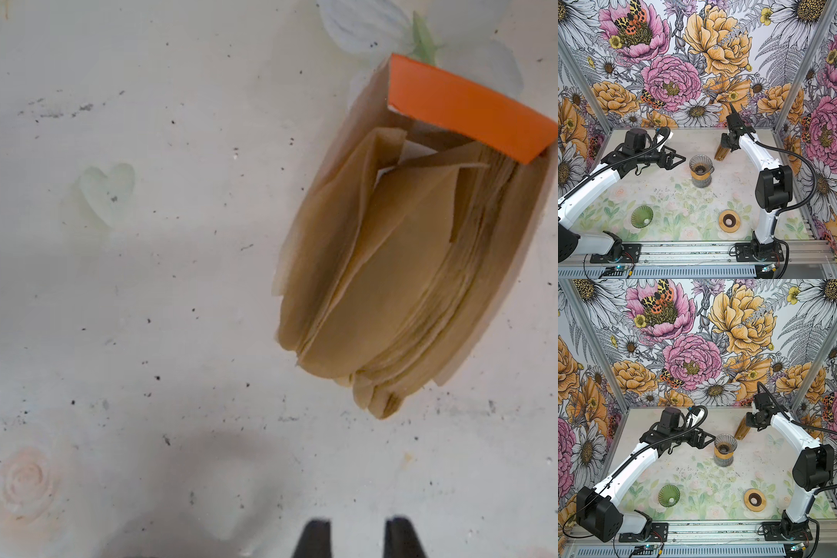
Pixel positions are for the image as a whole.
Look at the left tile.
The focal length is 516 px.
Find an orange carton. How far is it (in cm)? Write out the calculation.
Position in the image: (471, 116)
Edges: (311, 186), (507, 291)
Span in pixels = √((507 - 311)² + (291 - 186)²) = 222 px
Real span ≈ 6.8 cm
Depth = focal length · real span / span in pixels = 516 · 6.8 / 222 = 15.8 cm
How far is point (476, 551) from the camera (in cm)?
24.6
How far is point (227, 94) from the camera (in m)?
0.284
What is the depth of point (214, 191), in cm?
28.1
